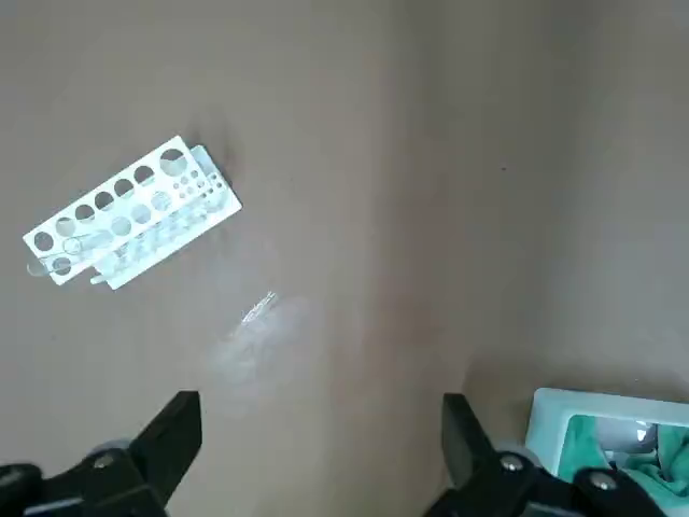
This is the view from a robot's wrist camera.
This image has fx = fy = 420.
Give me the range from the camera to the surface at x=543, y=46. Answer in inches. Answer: 21.9 in
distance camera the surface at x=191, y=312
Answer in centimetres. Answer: 60.0 cm
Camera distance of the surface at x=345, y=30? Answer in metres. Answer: 0.545 m
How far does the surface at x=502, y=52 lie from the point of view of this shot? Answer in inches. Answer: 21.9 in
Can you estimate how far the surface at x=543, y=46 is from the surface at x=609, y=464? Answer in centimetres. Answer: 63.8 cm
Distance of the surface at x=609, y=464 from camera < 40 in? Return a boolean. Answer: true
